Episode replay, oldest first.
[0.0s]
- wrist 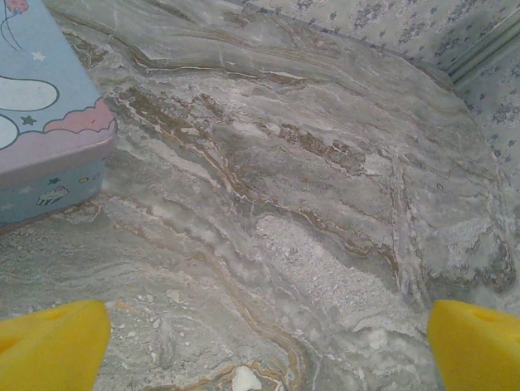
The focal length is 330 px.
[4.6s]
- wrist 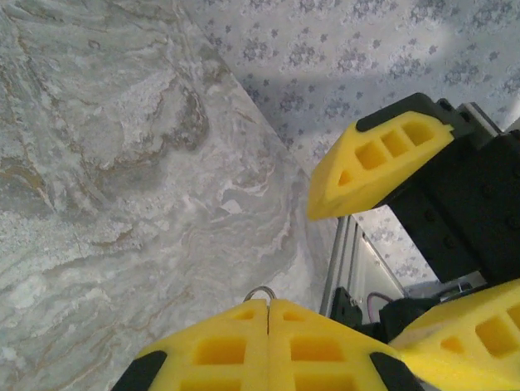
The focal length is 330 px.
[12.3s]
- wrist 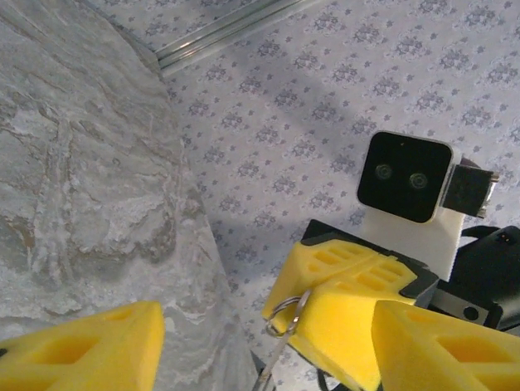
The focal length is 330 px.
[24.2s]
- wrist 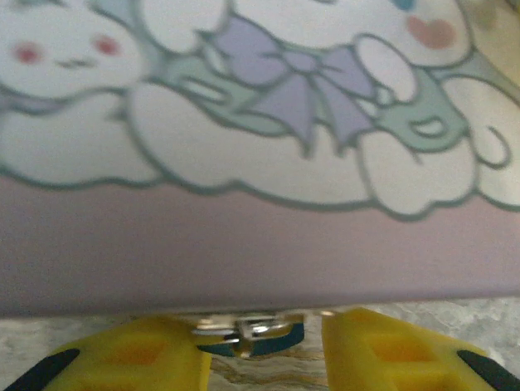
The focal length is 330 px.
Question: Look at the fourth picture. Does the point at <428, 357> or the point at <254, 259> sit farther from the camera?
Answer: Looks like the point at <428, 357>.

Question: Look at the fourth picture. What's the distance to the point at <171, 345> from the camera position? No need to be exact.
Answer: The camera is 7 cm from the point at <171, 345>.

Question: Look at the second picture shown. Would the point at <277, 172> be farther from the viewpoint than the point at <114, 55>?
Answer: yes

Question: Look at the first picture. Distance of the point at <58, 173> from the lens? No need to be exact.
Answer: The camera is 17 cm from the point at <58, 173>.

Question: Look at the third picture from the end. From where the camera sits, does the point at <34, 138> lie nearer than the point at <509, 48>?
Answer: yes

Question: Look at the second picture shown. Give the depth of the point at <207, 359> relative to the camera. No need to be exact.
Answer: That's 7 cm.

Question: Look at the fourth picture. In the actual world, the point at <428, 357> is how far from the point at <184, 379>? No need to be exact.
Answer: That's roughly 5 cm.

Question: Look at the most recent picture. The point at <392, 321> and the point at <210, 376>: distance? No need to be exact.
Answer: Roughly 5 cm.

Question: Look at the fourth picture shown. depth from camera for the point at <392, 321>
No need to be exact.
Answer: Close to 7 cm.

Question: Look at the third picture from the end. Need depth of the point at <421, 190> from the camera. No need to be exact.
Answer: Maybe 17 cm.

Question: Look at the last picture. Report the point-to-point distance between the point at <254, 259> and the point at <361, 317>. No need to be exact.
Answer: Roughly 5 cm.

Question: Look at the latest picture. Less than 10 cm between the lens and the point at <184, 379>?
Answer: yes

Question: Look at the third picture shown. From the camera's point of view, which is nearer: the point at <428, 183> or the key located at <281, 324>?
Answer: Going with the key located at <281, 324>.

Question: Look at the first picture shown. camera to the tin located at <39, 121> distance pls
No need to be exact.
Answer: Roughly 16 cm from the viewpoint.

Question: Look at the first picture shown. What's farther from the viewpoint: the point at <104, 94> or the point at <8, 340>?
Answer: It would be the point at <104, 94>.

